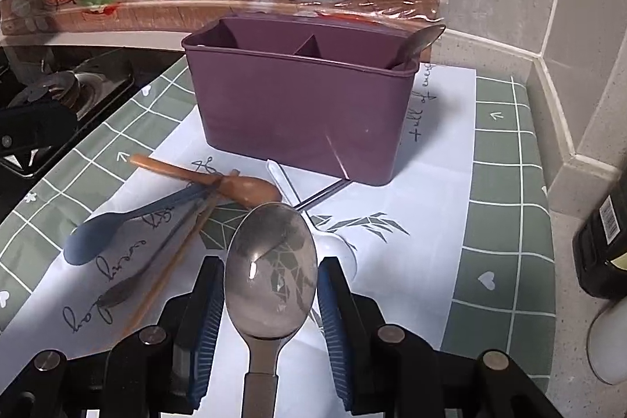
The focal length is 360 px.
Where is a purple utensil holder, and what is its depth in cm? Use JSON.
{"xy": [289, 89], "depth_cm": 26.3}
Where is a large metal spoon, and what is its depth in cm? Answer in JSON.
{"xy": [428, 35], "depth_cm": 23.3}
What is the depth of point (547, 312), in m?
0.180
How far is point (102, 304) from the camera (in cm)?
23.7
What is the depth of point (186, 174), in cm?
32.3
